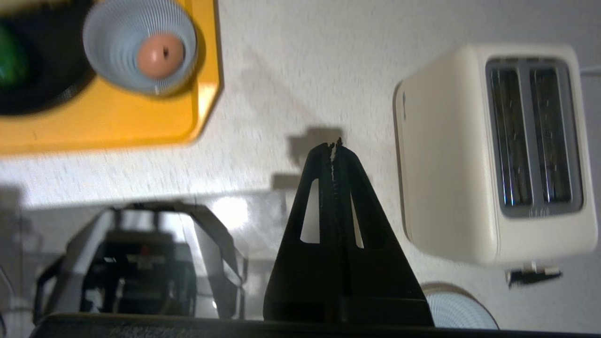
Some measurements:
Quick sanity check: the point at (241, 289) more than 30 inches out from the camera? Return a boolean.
false
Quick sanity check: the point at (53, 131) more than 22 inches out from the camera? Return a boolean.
false
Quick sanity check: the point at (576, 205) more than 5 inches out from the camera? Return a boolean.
true
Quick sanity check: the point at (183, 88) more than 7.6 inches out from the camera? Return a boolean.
true
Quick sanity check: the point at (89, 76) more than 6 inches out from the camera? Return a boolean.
true
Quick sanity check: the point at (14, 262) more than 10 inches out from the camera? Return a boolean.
true
